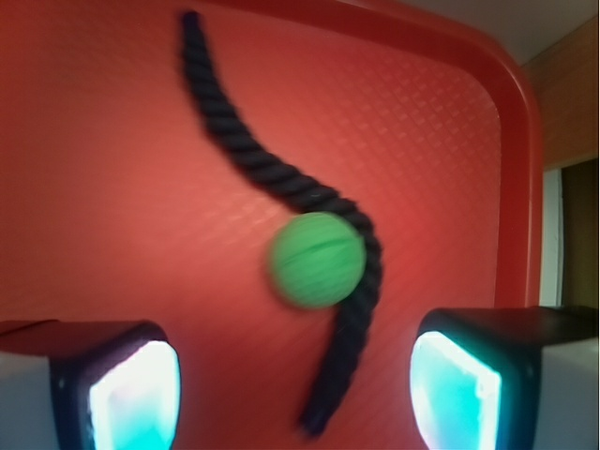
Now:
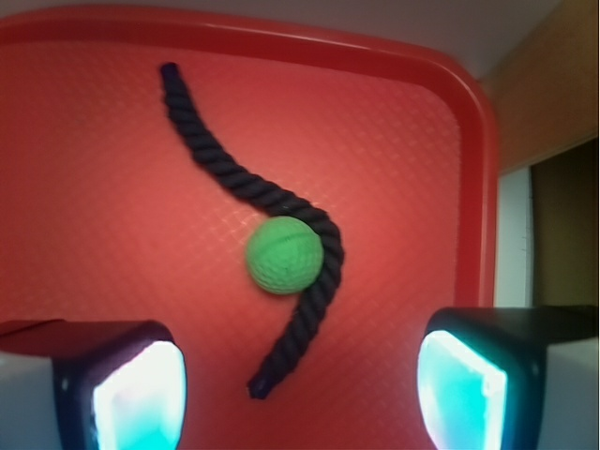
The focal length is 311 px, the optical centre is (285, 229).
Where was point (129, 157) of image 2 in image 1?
[133, 125]
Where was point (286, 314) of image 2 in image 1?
[319, 319]
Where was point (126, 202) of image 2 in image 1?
[127, 181]
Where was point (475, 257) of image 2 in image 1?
[519, 257]
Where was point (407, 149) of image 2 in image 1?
[449, 137]
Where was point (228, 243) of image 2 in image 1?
[253, 235]
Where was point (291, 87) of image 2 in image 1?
[327, 57]
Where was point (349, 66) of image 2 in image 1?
[391, 39]
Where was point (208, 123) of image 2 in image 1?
[231, 90]
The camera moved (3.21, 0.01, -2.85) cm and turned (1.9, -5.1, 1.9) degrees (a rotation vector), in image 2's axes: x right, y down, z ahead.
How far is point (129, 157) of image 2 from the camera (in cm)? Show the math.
In image 1: (133, 125)
Lens distortion: small
Corrected for the turn = (133, 125) rotated by (-1.9, 5.1, -1.9) degrees = (164, 144)
Disparity in x = 164 - 129 = 35 px
Pixels from centre = 164 - 285 = -121 px
Depth = (focal length × move right - pixels from centre × move ahead) / disparity = (311 × 3.21 - (-121) × (-2.85)) / 35 = (998.31 - 344.85) / 35 = 653.46 / 35 = 18.7 cm
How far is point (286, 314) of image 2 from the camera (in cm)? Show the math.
In image 1: (319, 319)
Lens distortion: small
Corrected for the turn = (319, 319) rotated by (-1.9, 5.1, -1.9) degrees = (351, 330)
Disparity in x = 351 - 286 = 65 px
Pixels from centre = 351 - 285 = 66 px
Depth = (focal length × move right - pixels from centre × move ahead) / disparity = (311 × 3.21 - 66 × (-2.85)) / 65 = (998.31 - (-188.1)) / 65 = 1186.41 / 65 = 18.3 cm
